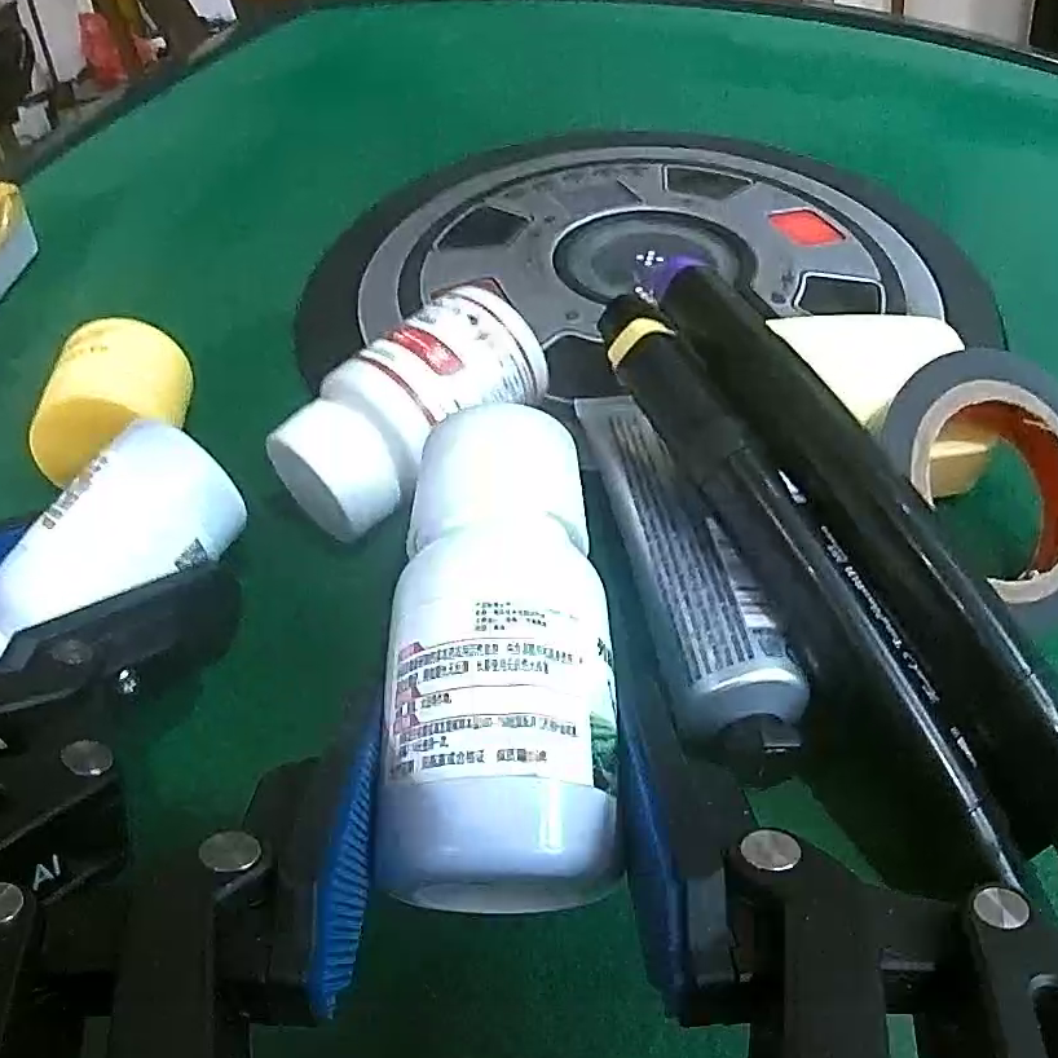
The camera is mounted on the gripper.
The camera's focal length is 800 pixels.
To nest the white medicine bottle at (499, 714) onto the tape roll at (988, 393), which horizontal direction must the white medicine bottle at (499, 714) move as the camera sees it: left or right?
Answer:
Right
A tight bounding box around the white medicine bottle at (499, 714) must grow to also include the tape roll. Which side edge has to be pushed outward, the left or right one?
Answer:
Right
